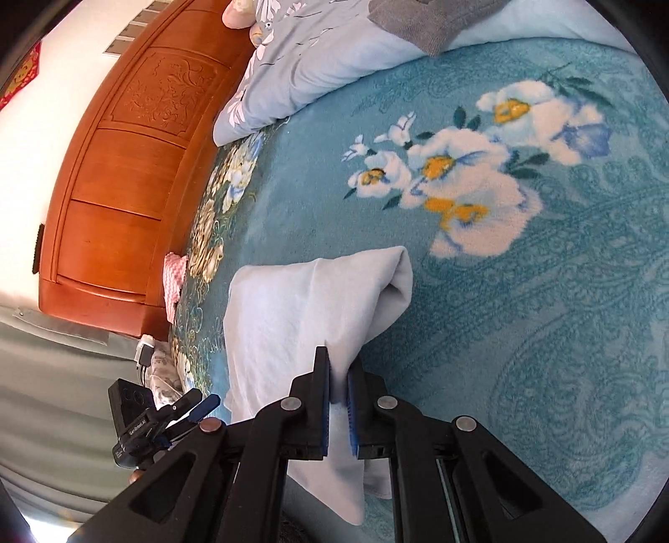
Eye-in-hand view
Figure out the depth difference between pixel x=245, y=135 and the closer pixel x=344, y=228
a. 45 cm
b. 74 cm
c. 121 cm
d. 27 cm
d

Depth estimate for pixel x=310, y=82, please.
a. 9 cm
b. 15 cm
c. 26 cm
c

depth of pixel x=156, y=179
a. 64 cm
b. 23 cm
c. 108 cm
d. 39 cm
a

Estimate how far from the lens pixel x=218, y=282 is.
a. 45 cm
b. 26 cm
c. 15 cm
a

